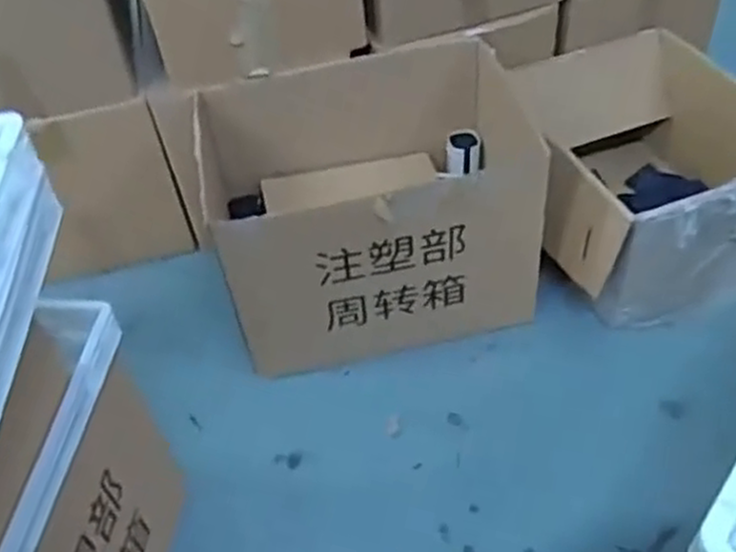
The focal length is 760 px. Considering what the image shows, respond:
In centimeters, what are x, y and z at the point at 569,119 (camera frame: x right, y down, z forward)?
(42.1, -32.7, 159.8)

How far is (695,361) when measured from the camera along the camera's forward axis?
4.411 ft

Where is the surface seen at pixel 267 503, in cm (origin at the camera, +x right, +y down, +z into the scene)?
(-16.4, 37.1, 124.4)

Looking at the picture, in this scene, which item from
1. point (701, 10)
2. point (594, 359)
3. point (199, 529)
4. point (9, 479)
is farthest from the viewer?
point (701, 10)

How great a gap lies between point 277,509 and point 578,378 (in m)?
0.56

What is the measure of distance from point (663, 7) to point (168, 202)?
3.539ft

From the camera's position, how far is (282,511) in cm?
123.4

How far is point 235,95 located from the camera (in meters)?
1.41

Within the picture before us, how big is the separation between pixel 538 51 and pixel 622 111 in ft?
0.73

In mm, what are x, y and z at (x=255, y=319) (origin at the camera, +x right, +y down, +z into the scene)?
(-192, 74, 1292)

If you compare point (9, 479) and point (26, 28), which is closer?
point (9, 479)

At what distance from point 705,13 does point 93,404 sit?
1.40m

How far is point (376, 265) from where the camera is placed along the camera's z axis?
125.6 cm

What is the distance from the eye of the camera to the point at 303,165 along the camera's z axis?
153.8 centimetres

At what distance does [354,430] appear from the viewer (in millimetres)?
1354

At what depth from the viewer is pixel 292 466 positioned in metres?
1.30

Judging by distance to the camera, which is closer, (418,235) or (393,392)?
(418,235)

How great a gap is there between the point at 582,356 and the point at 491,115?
19.67 inches

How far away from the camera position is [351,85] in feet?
4.80

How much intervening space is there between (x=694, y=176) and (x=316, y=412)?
88.5cm

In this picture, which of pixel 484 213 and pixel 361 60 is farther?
pixel 361 60

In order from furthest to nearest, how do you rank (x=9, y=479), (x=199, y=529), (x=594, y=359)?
(x=594, y=359), (x=199, y=529), (x=9, y=479)

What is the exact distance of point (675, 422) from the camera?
4.098ft
